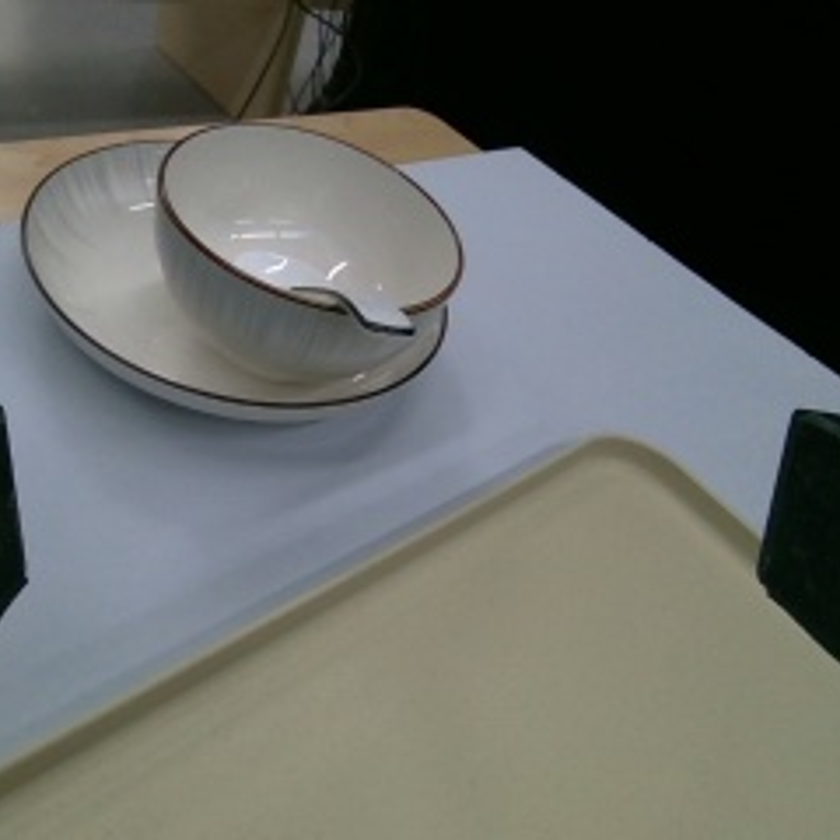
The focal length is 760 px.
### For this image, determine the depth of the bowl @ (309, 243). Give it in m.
Close to 0.319 metres.

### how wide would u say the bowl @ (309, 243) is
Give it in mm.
My estimate is 114 millimetres.

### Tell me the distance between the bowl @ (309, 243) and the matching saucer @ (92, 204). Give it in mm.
roughly 102 millimetres

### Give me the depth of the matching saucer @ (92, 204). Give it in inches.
13.4 inches, roughly.

